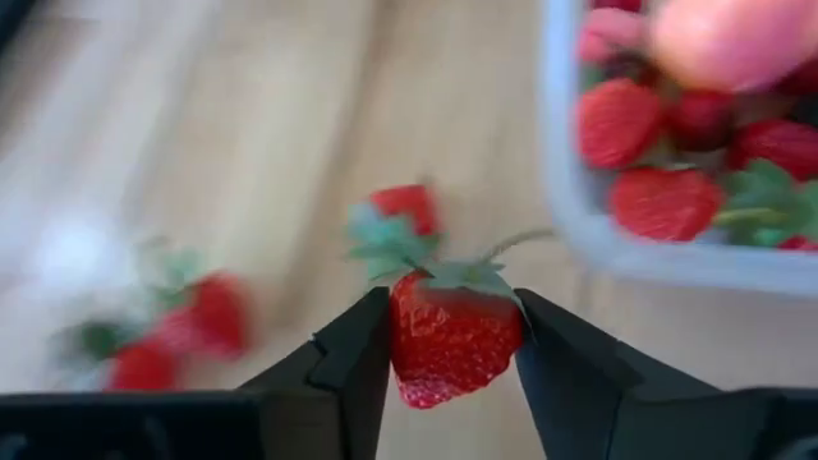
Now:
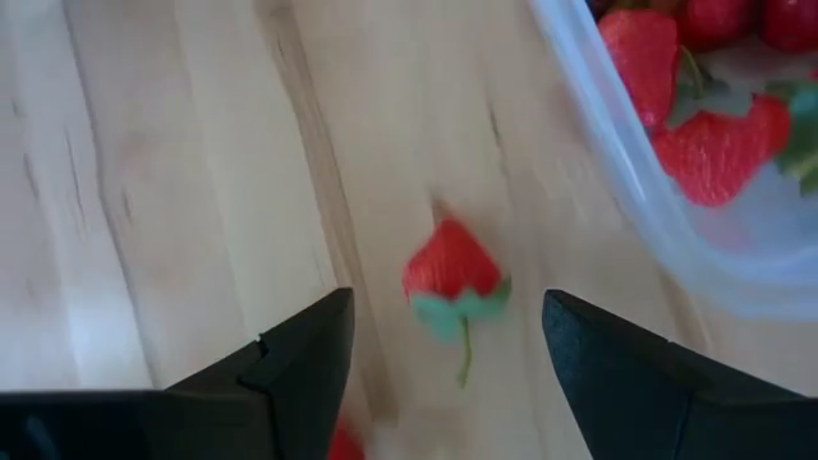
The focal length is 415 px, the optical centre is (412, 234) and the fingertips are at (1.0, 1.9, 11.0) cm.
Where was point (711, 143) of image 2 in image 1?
[655, 191]
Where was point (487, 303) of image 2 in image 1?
[417, 242]
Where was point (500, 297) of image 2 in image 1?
[429, 243]
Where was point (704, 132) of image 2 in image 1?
[651, 180]
